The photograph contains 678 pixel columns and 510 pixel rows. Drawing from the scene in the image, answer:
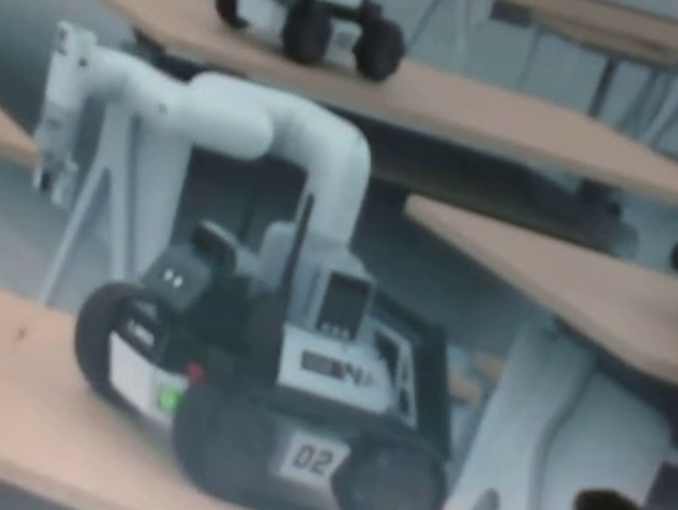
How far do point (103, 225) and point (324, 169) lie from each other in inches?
1.53

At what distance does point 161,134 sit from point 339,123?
0.028 metres

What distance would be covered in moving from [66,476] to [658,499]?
0.306 feet

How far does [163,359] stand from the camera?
0.165m

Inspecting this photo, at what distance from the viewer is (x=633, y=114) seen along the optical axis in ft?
0.420

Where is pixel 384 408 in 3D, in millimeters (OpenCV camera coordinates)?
(6, 21, 149)

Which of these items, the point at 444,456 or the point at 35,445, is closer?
the point at 444,456

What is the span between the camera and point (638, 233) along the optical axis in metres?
0.130

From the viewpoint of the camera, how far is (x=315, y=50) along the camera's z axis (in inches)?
5.75

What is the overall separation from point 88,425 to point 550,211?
8.2 cm

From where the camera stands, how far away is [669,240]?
0.128 metres

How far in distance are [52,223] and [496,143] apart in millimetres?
73

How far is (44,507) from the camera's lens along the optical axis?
182 mm

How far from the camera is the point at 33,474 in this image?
182 mm

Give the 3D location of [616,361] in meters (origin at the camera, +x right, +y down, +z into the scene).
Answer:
(0.034, 0.013, 0.134)

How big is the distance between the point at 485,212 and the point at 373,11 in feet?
0.096

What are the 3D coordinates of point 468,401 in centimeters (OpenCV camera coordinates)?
(1.7, 1.9, 14.4)

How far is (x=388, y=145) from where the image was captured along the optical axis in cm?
14.3

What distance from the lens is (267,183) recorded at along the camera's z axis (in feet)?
0.498

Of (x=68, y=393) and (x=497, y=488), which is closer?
(x=497, y=488)
